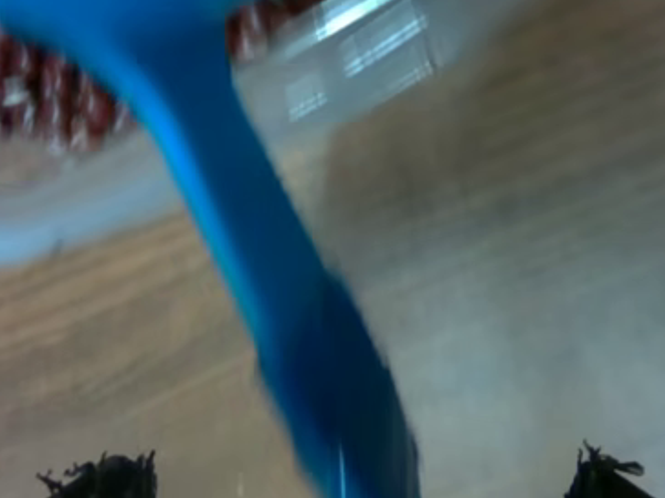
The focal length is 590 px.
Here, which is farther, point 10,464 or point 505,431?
point 10,464

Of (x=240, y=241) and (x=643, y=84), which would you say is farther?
(x=643, y=84)

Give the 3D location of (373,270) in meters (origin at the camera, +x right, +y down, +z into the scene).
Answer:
(0.012, 0.007, 0.174)

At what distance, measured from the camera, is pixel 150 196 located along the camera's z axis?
0.583 feet

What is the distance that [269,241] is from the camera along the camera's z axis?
74mm

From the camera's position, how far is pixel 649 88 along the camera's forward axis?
0.137 meters

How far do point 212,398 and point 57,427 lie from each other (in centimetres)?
7.0

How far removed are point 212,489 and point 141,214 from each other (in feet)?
0.386

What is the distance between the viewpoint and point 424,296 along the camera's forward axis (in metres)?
0.175

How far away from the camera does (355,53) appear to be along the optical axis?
0.147 meters

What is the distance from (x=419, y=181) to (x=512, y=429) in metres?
0.091

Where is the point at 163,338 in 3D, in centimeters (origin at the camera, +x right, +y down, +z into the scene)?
(-5.6, 3.0, 20.2)

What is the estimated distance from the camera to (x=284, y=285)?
0.074m

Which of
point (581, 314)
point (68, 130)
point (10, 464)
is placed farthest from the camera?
point (10, 464)

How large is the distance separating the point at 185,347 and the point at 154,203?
2.06 inches

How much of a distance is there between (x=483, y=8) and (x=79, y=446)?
0.701 feet

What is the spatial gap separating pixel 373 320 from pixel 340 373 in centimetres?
10.6

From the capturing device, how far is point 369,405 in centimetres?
8.0

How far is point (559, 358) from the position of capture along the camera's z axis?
17.5cm

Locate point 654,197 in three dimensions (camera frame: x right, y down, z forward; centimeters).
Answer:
(8.3, -1.3, 14.8)

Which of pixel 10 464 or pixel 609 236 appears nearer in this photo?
pixel 609 236

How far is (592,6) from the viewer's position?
0.132 m

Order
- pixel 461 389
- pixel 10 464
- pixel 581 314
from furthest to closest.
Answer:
pixel 10 464, pixel 461 389, pixel 581 314
